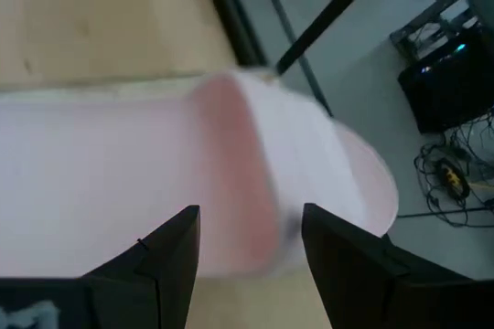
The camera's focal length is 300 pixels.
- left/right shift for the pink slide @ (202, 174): left by 0.9 in
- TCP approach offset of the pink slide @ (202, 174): 2.5 in
